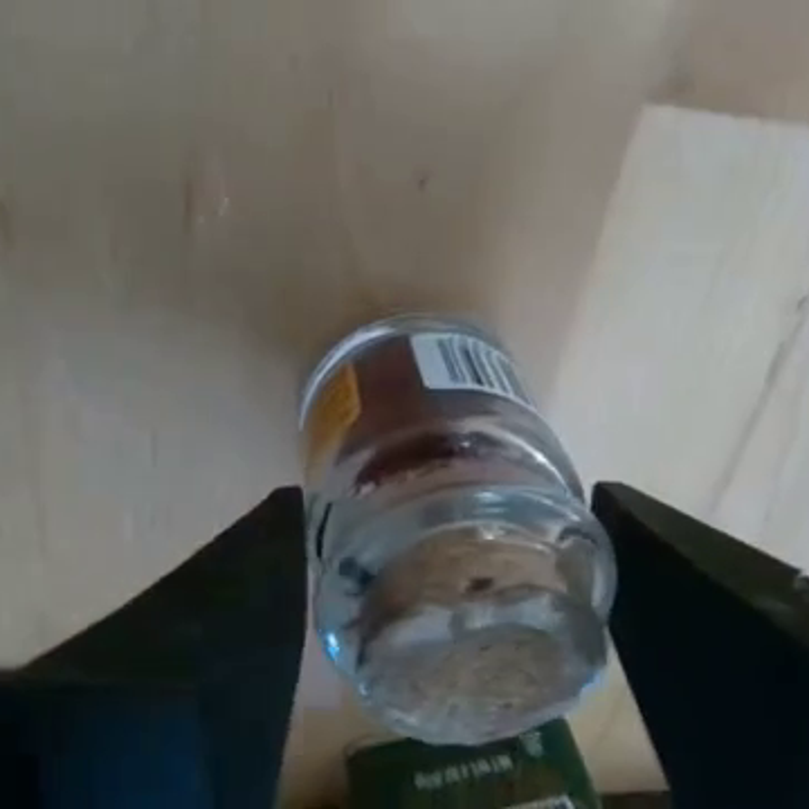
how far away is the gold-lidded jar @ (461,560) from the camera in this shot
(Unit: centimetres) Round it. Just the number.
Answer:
8
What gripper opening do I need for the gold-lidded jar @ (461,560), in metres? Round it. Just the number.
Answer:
0.03
